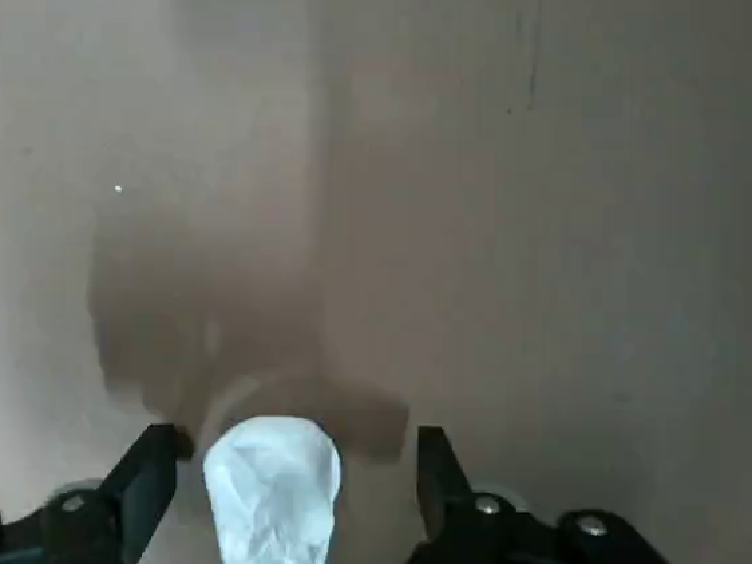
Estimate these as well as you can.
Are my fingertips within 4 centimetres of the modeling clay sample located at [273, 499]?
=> yes
